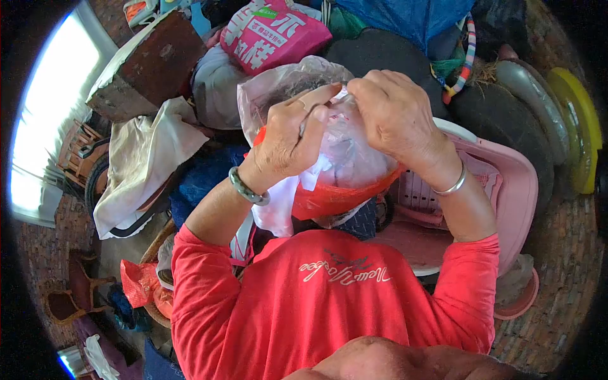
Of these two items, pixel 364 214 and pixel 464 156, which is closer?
pixel 364 214

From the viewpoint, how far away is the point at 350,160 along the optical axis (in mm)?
347

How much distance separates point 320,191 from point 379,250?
14.9 centimetres

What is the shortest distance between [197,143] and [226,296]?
0.54 meters

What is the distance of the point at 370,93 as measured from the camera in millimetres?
154

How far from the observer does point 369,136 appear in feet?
0.64

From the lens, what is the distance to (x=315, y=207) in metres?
0.38

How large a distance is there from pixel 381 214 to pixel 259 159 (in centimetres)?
80.9

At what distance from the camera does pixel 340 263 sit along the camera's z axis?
0.29 metres

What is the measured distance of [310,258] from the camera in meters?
0.28

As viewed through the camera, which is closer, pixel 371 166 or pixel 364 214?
pixel 371 166

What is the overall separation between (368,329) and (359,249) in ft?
0.56

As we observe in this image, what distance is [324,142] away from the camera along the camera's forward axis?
33.8cm

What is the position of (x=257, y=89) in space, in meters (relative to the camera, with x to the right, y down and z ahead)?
(-0.144, -0.272, 0.444)

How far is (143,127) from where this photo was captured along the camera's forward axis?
1.811ft

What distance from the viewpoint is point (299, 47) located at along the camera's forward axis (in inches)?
23.93

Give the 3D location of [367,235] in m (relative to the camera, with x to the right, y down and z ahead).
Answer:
(0.168, 0.127, 0.575)

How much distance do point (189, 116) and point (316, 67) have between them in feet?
2.17

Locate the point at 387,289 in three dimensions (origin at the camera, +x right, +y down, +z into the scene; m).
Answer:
(0.108, 0.135, 0.240)

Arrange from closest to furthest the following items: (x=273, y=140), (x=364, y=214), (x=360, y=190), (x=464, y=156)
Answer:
(x=273, y=140) → (x=360, y=190) → (x=364, y=214) → (x=464, y=156)

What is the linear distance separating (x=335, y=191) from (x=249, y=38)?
741mm

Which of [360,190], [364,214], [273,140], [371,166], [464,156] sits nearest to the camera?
[273,140]

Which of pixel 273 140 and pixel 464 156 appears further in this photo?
pixel 464 156
